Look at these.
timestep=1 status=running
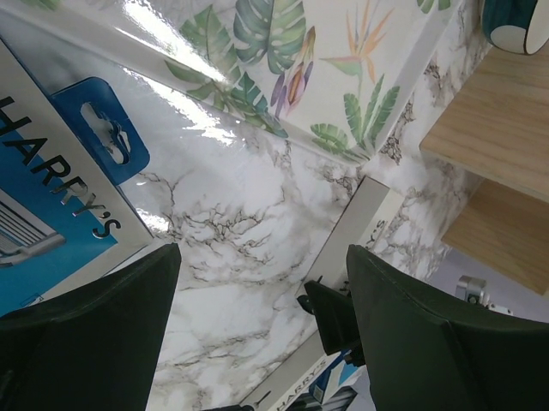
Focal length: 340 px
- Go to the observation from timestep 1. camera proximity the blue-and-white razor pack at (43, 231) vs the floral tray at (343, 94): the blue-and-white razor pack
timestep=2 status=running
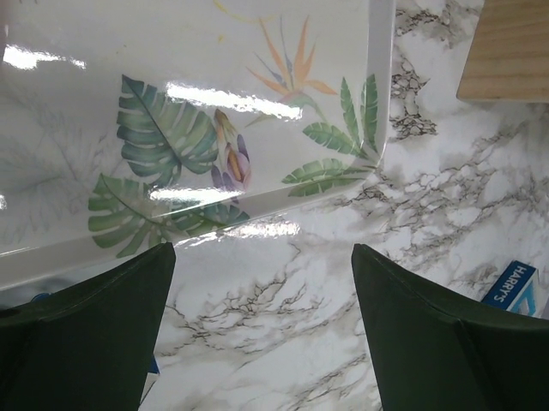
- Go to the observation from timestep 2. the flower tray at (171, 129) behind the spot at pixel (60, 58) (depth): 38 mm
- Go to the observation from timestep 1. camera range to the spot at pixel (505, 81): 407 mm
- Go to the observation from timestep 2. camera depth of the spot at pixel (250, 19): 202 mm
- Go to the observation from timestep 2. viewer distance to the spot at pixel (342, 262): 321 mm
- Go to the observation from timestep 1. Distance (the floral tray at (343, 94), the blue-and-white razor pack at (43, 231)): 229 mm
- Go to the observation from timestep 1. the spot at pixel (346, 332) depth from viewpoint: 349 mm
